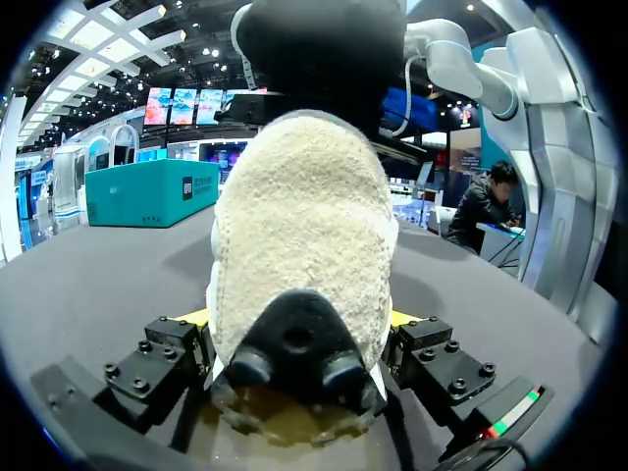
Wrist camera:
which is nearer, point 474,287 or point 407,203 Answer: point 474,287
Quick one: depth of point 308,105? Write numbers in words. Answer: ten centimetres
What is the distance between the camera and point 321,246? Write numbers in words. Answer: six centimetres
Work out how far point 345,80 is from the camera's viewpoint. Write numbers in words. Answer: eight centimetres
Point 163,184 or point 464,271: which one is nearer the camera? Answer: point 464,271
